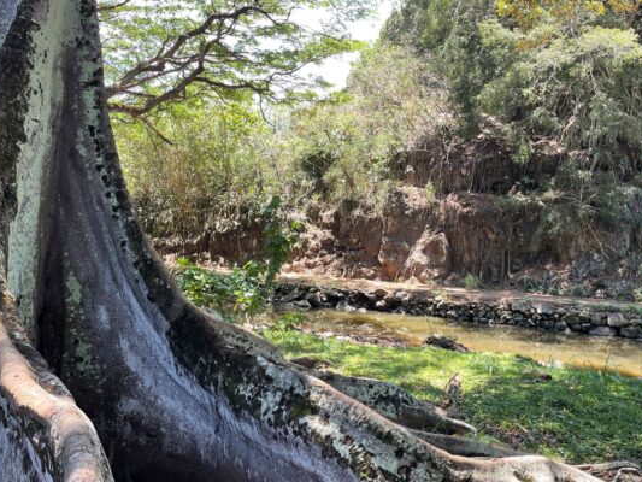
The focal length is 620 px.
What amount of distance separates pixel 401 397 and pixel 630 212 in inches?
657

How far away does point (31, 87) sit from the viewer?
3642mm

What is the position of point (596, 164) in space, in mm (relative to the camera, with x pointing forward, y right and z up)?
(18975, 8693, 2414)

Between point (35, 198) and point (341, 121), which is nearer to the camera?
point (35, 198)

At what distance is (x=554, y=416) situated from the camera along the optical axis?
5492mm

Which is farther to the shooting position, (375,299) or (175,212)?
(175,212)

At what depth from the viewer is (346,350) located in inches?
359

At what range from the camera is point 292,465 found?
8.90 ft

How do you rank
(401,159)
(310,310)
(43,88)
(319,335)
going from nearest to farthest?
(43,88) → (319,335) → (310,310) → (401,159)

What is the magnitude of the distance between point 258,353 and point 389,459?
0.87 metres

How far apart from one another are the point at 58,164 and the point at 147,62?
30.6 ft

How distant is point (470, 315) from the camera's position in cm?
1638

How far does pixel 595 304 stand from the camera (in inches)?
608

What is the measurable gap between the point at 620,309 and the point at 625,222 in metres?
4.67

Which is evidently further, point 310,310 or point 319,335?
point 310,310

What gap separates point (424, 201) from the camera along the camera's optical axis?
20880mm

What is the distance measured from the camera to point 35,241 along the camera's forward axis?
11.3ft

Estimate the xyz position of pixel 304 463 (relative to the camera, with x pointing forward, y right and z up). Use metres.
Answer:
(2.68, -0.07, -0.96)

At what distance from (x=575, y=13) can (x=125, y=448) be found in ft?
58.9

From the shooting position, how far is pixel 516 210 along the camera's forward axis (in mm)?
19386

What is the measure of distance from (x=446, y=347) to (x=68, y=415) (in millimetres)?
9483

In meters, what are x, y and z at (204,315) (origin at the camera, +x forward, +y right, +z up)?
(3.29, -0.61, -0.39)

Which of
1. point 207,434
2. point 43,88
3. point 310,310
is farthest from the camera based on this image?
point 310,310
